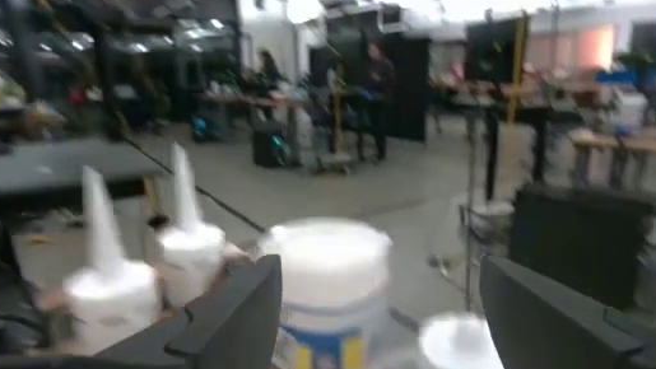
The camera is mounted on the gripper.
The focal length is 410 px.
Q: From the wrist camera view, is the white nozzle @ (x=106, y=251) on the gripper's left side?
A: yes
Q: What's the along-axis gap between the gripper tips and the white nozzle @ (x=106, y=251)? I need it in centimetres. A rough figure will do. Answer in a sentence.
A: Moving straight along its axis, the tool tip reaches the level of the white nozzle @ (x=106, y=251) after 13 centimetres.
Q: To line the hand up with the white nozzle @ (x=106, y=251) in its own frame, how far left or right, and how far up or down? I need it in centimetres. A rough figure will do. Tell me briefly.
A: Shift 16 centimetres left and 6 centimetres down.
